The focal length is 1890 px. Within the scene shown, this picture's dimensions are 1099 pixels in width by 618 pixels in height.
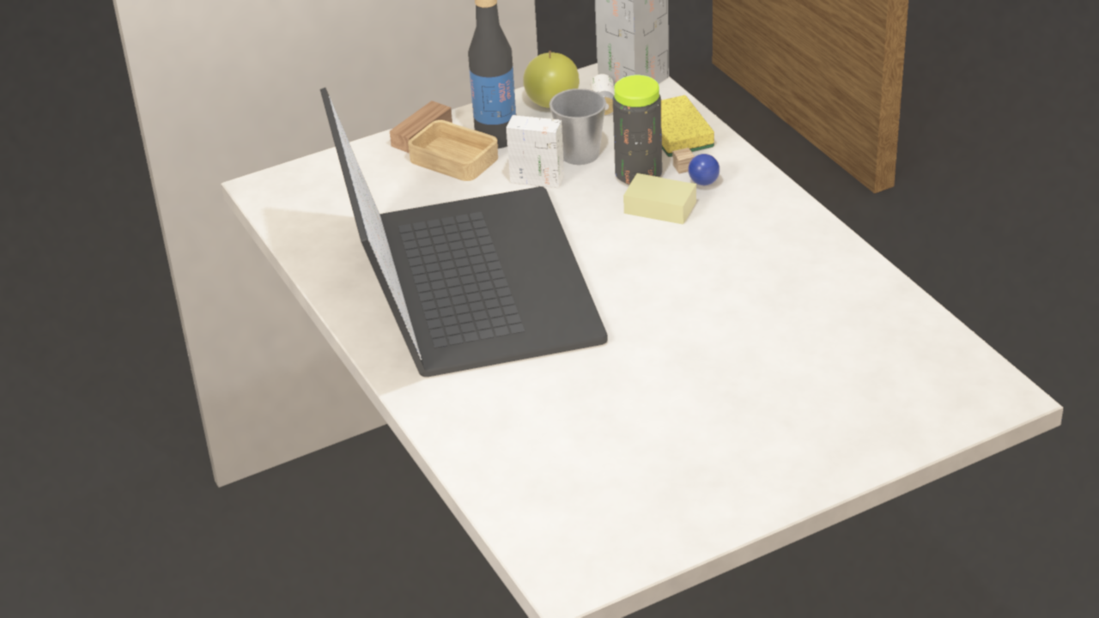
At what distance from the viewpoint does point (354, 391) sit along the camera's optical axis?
3407 millimetres

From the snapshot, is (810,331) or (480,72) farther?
(480,72)

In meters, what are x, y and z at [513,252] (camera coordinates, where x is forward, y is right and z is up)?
(2.414, -0.045, 0.072)

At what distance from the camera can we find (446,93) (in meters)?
3.152

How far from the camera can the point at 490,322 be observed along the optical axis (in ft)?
7.555

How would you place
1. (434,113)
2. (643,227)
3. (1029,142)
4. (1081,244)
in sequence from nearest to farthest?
(643,227), (434,113), (1081,244), (1029,142)

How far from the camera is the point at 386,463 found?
3403 millimetres

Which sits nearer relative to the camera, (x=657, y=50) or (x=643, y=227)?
(x=643, y=227)

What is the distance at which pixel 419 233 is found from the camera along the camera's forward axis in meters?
2.457

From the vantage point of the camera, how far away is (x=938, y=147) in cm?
412.7

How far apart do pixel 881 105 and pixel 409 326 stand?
6.124 ft

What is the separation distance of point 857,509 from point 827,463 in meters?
0.064

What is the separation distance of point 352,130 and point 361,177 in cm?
72.9

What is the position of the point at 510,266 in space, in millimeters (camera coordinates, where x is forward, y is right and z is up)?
(2391, -49, 54)

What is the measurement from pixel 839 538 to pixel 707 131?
91.8 centimetres

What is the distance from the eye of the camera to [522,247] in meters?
2.422

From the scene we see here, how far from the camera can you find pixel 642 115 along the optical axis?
2.466 metres
